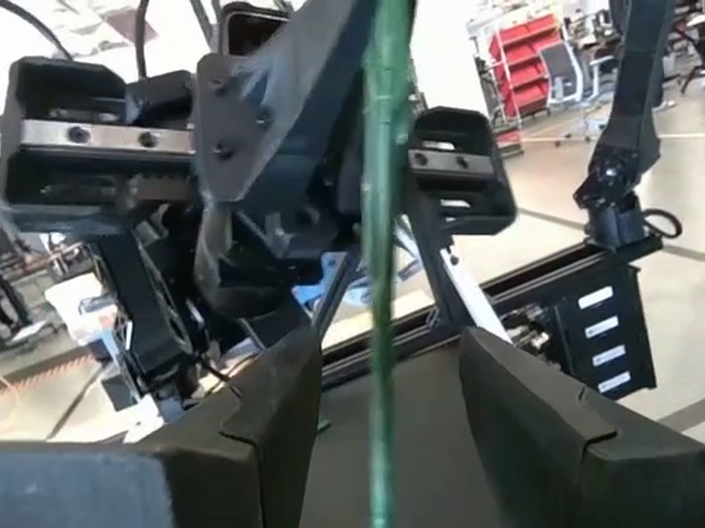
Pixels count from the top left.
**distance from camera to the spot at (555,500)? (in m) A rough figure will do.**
~0.07 m

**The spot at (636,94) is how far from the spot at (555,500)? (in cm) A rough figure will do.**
~62 cm

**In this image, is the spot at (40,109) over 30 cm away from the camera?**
no

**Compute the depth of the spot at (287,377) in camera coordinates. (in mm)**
~76 mm

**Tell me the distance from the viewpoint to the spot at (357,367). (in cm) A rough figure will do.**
~58 cm

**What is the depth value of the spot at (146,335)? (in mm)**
~515 mm

